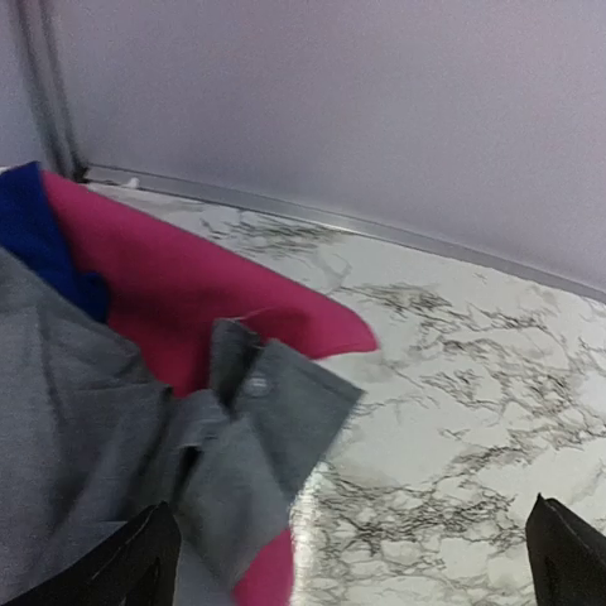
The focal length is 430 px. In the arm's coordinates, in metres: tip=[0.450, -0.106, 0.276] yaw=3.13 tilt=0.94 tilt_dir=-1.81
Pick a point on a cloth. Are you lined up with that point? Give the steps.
Cloth: at (5, 207)
Spot straight below the gripper: (258, 517)
Gap right in the image ~ -0.189 m
Gap up in the image ~ 0.152 m
Image right, in the arm's axes = (cos(yaw), sin(yaw)) = (cos(3.13), sin(3.13)) = (-1.000, 0.012)
Image up, in the arm's axes = (-sin(yaw), cos(yaw)) = (-0.012, -1.000)
Move = gap right * image right + gap up * image up = -0.189 * (-1.000, 0.012) + 0.152 * (-0.012, -1.000) = (0.187, -0.154) m
Target = tip + move = (0.450, -0.106) + (0.187, -0.154) = (0.637, -0.260) m
Distance to move = sqrt(0.187**2 + (-0.154)**2) = 0.242 m
Lined up (within 0.02 m)? 0.242 >= 0.02, so no
